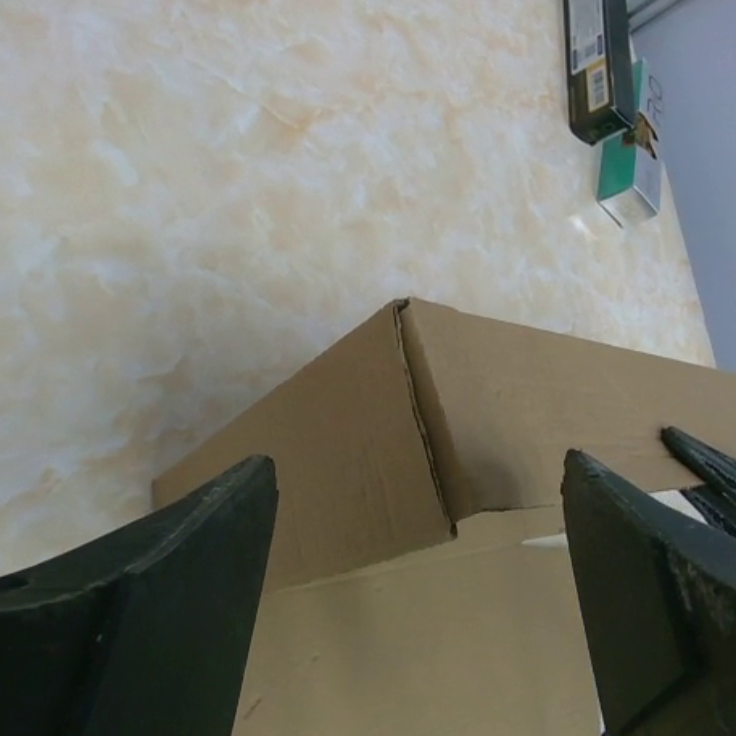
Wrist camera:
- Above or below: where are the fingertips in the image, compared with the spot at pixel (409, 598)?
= above
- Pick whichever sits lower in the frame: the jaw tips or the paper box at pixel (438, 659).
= the paper box at pixel (438, 659)
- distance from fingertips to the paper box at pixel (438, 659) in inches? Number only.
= 10.6
